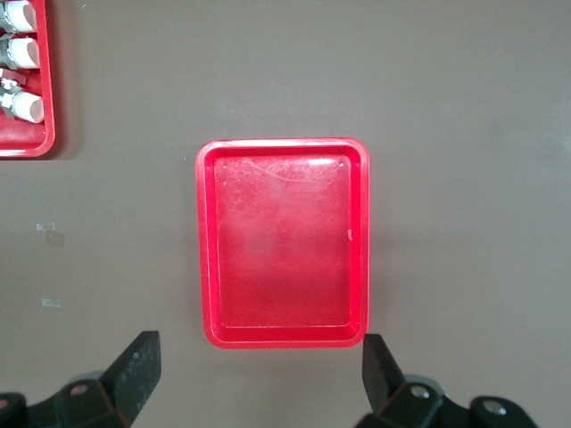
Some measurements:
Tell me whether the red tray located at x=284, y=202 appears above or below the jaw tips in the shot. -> above
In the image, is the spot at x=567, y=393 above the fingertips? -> no
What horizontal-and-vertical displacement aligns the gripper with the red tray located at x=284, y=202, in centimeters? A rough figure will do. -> 1 to the right / 3 up
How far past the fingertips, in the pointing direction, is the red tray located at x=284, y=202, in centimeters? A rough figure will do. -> 40
